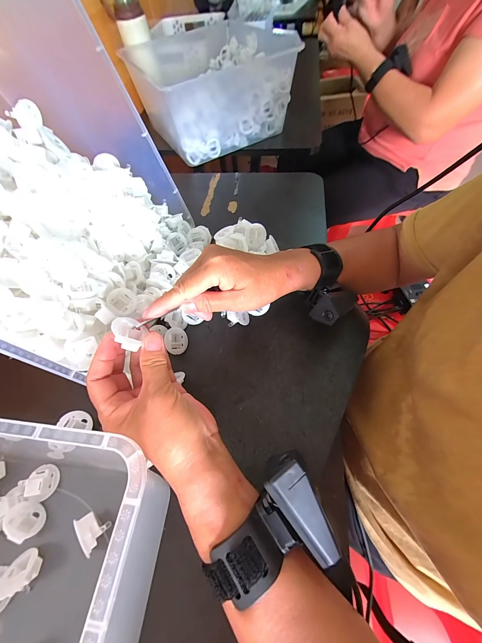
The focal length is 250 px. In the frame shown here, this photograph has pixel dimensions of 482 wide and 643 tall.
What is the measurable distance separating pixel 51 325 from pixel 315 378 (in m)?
0.280

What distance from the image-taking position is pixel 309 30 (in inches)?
58.34

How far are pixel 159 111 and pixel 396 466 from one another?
2.902ft

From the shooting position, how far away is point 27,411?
15.46 inches

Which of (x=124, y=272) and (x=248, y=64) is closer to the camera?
(x=124, y=272)

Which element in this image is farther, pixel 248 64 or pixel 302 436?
pixel 248 64

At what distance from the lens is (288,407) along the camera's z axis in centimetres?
27.4

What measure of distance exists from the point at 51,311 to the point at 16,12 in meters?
0.287

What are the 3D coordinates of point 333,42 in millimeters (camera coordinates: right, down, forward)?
(221, -667, 600)

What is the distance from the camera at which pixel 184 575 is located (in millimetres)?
219

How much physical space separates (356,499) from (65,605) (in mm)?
318

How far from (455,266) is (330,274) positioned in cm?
12.6

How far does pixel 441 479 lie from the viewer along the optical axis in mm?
196

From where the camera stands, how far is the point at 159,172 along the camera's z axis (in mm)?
355

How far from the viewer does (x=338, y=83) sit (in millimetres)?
1079

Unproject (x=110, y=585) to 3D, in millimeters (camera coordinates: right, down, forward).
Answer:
(-59, 120, 114)

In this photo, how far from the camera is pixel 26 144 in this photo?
284 mm

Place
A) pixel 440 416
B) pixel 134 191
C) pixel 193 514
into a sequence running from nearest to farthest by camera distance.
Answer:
pixel 193 514 → pixel 440 416 → pixel 134 191

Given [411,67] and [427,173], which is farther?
[427,173]

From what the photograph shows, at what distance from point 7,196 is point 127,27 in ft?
2.150

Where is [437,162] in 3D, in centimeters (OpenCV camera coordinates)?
(55.3, -45.0, 70.8)

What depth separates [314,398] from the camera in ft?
0.905

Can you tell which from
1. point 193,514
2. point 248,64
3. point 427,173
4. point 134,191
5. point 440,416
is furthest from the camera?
point 427,173
